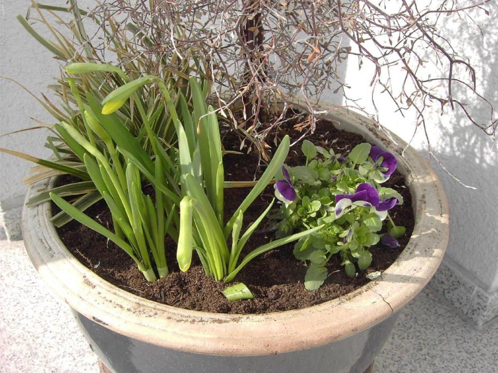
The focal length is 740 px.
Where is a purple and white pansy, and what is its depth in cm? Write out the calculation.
Location: (364, 200)
Opposite edges: (335, 199), (397, 201)
Size in the image = √((397 - 335)² + (201 - 199)²) = 62 px
True size ≈ 5.8 cm
Depth = focal length · true size / size in the image = 740 · 5.8 / 62 = 69.2 cm
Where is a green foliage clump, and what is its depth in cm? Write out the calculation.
Location: (339, 207)
Opposite edges: (308, 288), (364, 143)
Size in the image = √((364 - 308)² + (288 - 143)²) = 155 px
True size ≈ 15.3 cm
Depth = focal length · true size / size in the image = 740 · 15.3 / 155 = 73.0 cm
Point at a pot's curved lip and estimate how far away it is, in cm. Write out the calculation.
Location: (255, 326)
Opposite edges: (70, 305), (443, 251)
Size in the image = √((443 - 70)² + (305 - 251)²) = 377 px
True size ≈ 33.2 cm
Depth = focal length · true size / size in the image = 740 · 33.2 / 377 = 65.2 cm
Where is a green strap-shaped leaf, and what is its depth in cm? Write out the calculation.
Location: (263, 179)
Opposite edges: (225, 236), (289, 139)
Size in the image = √((289 - 225)² + (236 - 139)²) = 116 px
True size ≈ 10.5 cm
Depth = focal length · true size / size in the image = 740 · 10.5 / 116 = 67.0 cm
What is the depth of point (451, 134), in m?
0.883
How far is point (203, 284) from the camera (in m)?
0.703
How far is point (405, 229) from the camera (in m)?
0.752
